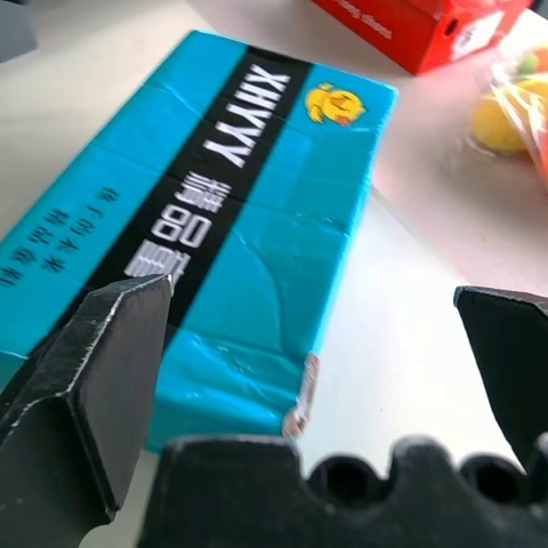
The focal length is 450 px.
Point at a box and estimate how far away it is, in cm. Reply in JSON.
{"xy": [224, 182], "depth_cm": 17.2}
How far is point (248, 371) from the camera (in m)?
0.128
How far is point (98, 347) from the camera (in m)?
0.064
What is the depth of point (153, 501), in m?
0.046
